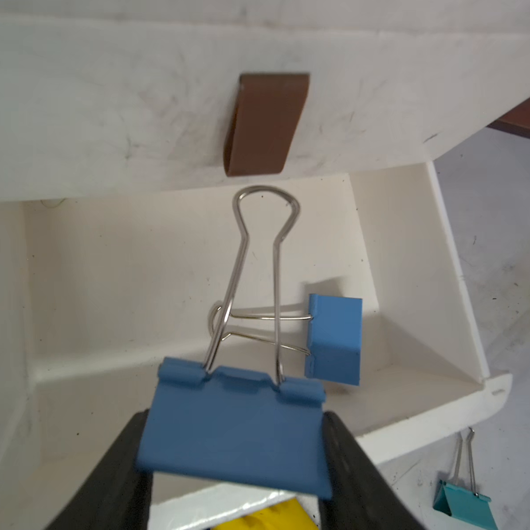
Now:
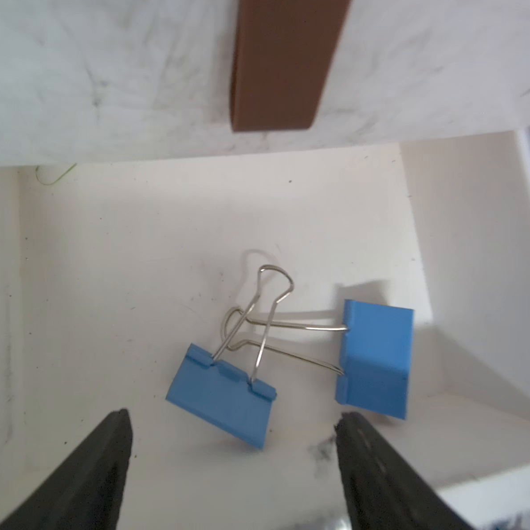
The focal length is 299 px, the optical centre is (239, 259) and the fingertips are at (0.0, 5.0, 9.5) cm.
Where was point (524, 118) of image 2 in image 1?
[430, 154]
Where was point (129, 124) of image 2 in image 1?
[148, 169]
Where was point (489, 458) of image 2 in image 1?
[418, 404]
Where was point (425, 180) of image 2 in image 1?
[368, 196]
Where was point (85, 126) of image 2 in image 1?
[115, 171]
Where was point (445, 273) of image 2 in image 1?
[386, 269]
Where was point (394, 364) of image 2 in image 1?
[349, 343]
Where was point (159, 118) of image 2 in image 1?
[171, 165]
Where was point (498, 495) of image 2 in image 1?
[423, 427]
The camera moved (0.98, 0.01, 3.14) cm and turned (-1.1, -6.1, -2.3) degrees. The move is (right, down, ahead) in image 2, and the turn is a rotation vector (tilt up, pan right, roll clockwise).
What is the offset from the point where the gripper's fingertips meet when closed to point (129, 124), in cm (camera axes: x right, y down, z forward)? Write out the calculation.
Same point in image 1: (148, 169)
Lens distortion: small
Without the rotation = (148, 169) rotated by (1.1, 6.1, 2.3) degrees = (185, 162)
Shift in x = 185 - 129 = 56 px
Pixels from centre = 185 - 239 = -54 px
Depth = (focal length · move right - pixels from centre · move ahead) / shift = (299 · 0.98 - (-54) · 3.14) / 56 = (293.02 - (-169.56)) / 56 = 462.58 / 56 = 8.3 cm
Right of the camera ≈ -3.0 cm
Down from the camera ≈ -3.5 cm
From the fingertips = (right, down, depth) - fingertips = (-3.0, -3.5, 8.3) - (0.0, 5.0, 9.5) = (-3.0, -8.5, -1.2) cm
Between the fingers? no
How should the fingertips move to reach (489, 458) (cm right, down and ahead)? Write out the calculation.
Same point in image 1: (418, 404)
Lens distortion: small
Without the rotation = (418, 404) rotated by (1.1, 6.1, 2.3) degrees = (456, 415)
Shift in y = 415 - 458 = -43 px
Pixels from centre = 415 - 259 = 156 px
Depth = (focal length · move down - pixels from centre · move ahead) / shift = (299 · 0.01 - 156 · 3.14) / (-43) = (2.99 - 489.84) / (-43) = -486.85 / (-43) = 11.3 cm
Right of the camera ≈ 9.5 cm
Down from the camera ≈ 7.1 cm
From the fingertips = (right, down, depth) - fingertips = (9.5, 7.1, 11.3) - (0.0, 5.0, 9.5) = (9.5, 2.1, 1.8) cm
Between the fingers? no
